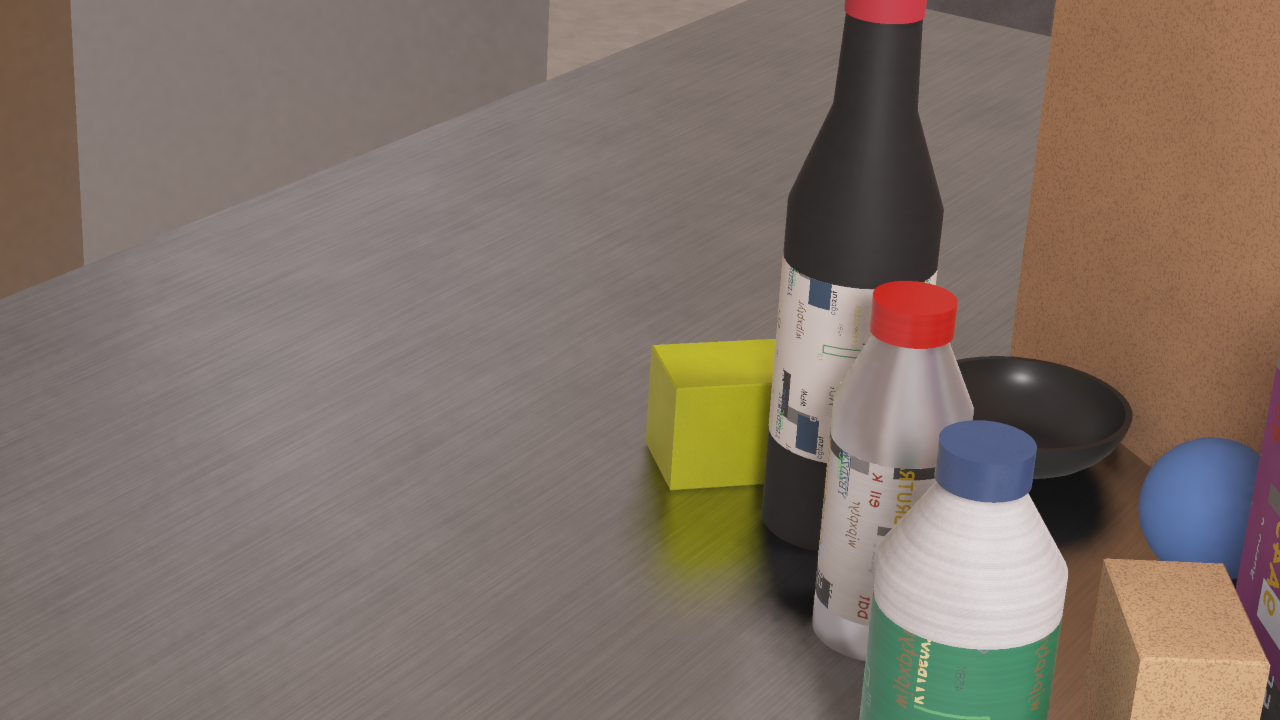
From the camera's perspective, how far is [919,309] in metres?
0.815

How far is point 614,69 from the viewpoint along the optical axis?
58.29 inches

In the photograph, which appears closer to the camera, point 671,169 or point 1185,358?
point 1185,358

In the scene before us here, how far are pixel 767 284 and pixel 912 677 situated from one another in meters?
0.471

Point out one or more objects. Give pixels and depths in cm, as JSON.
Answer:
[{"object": "ball", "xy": [1200, 502], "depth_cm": 89.5}]

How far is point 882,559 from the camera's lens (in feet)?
2.401

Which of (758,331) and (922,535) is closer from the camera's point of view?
(922,535)

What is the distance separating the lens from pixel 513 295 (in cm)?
114.8

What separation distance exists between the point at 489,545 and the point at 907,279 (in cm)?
19.5

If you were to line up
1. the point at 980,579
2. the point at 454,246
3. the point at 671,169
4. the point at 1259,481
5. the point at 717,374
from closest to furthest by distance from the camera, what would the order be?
the point at 980,579, the point at 1259,481, the point at 717,374, the point at 454,246, the point at 671,169

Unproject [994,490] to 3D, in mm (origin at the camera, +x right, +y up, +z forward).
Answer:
(107, -40, 709)

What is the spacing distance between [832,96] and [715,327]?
0.370 meters

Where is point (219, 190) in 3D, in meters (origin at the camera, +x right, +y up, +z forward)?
(-0.365, 0.147, 2.030)

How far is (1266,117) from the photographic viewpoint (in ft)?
2.991

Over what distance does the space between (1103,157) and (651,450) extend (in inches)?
9.28

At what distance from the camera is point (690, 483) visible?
97.3 centimetres

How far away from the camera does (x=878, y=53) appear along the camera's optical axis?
0.860 metres

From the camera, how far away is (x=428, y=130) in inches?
53.51
